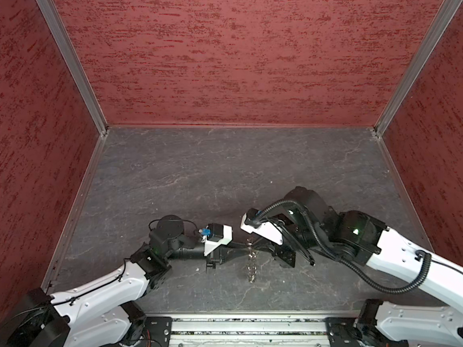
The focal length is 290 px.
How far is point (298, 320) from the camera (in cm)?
78.4
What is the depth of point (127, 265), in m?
0.59
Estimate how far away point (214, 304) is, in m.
0.80
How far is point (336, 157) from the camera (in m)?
1.15
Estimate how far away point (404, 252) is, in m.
0.47
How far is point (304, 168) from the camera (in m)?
1.11
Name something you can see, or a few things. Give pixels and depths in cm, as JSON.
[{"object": "aluminium front rail", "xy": [313, 331], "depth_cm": 76.7}]
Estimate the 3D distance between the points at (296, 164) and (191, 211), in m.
0.44
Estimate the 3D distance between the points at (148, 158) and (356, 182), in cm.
78.9
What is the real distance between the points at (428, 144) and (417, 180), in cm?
13.8
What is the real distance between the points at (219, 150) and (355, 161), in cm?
53.8
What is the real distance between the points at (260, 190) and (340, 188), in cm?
29.0
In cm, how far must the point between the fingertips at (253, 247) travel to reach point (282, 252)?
10.5
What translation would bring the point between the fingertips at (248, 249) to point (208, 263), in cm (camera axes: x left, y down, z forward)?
9.1, 1.3, -5.6
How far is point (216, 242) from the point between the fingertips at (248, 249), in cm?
11.5
